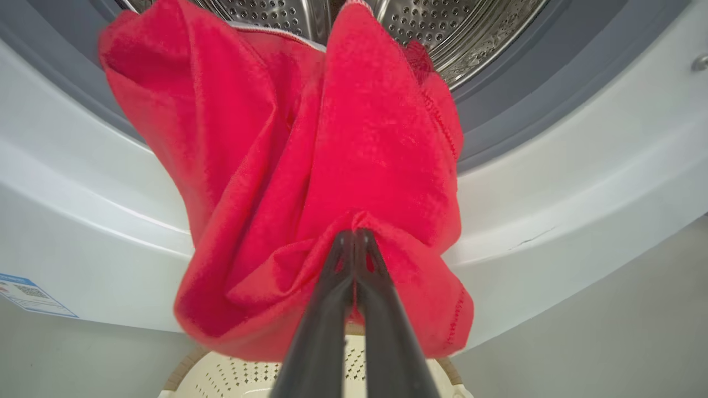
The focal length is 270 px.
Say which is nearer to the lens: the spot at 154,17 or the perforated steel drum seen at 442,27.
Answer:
the spot at 154,17
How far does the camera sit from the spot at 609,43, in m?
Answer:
approximately 0.109 m
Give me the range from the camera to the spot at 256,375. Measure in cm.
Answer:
approximately 33.3 cm
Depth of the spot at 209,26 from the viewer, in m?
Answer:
approximately 0.120 m
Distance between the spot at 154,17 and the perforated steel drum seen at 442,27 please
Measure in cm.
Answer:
approximately 40.3 cm
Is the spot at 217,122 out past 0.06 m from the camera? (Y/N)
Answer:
Y
